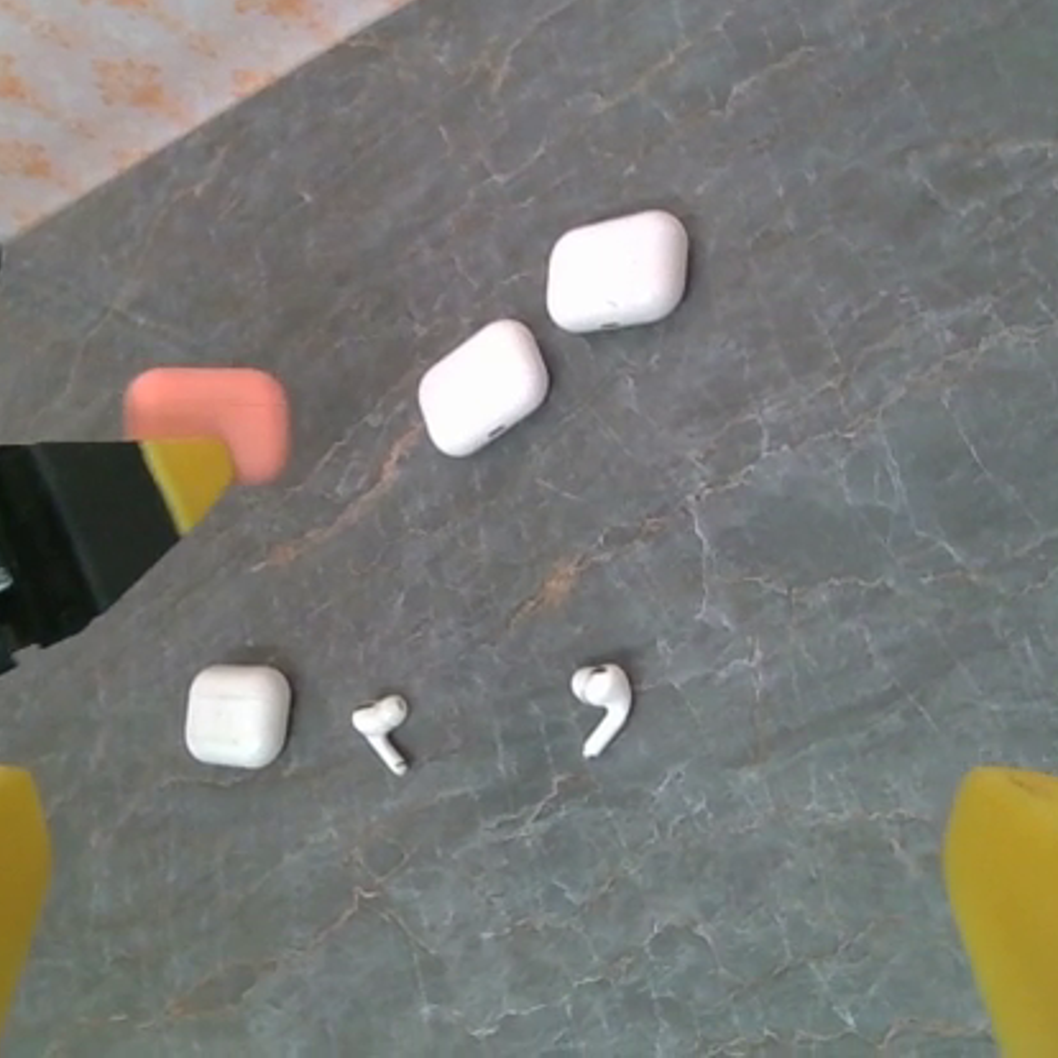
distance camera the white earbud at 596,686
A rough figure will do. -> 349 millimetres.
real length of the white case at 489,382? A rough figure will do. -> 58 millimetres.
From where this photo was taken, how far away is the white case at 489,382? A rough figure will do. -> 411 millimetres.
